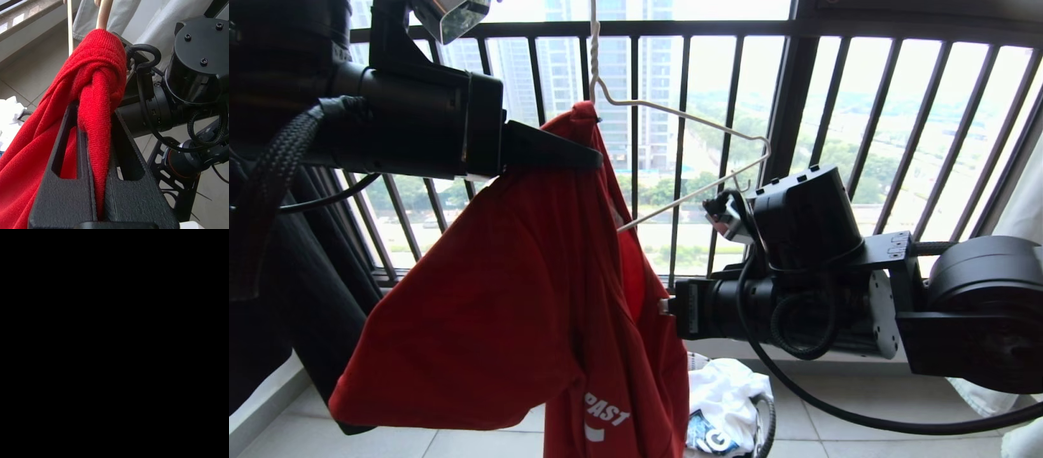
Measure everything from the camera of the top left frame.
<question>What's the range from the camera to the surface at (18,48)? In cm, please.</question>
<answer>123.4 cm.</answer>
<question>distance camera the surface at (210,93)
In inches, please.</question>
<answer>9.9 in.</answer>
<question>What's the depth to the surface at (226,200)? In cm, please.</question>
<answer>143.3 cm.</answer>
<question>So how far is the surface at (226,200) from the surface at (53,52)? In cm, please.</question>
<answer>126.0 cm.</answer>
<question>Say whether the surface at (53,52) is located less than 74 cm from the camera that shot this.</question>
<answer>Nope.</answer>
